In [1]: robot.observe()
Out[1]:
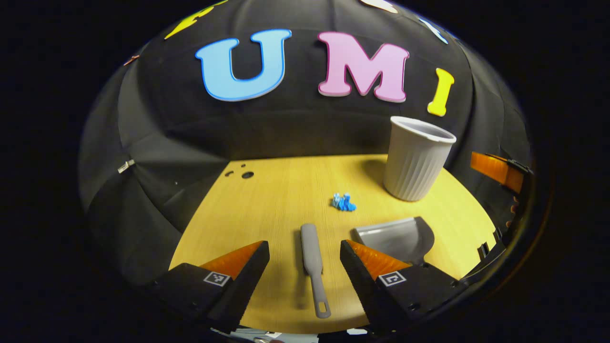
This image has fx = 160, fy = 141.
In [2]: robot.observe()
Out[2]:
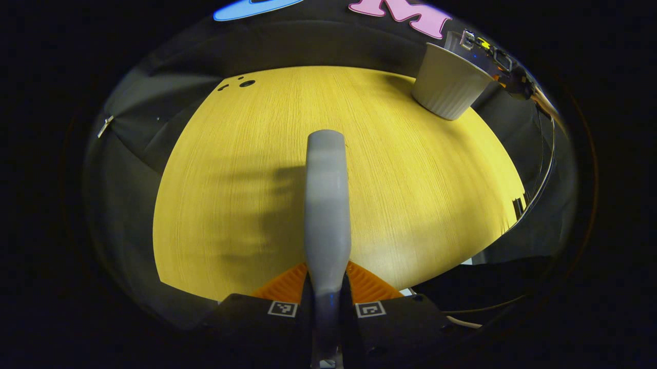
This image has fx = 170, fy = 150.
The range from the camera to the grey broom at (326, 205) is 11.4 cm.
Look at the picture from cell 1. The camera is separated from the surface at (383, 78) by 36.2 cm.
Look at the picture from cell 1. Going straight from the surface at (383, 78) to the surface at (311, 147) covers 41.3 cm.
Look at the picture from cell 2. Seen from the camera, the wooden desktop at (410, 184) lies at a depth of 25.8 cm.
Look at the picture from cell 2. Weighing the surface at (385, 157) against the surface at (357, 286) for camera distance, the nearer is the surface at (357, 286).
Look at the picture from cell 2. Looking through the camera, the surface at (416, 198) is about 24.7 cm away.
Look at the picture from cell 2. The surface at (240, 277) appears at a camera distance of 17.2 cm.
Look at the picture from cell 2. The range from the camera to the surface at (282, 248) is 19.8 cm.
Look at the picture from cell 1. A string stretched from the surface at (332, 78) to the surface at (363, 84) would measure 10.4 cm.
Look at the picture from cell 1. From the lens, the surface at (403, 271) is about 6.2 cm away.
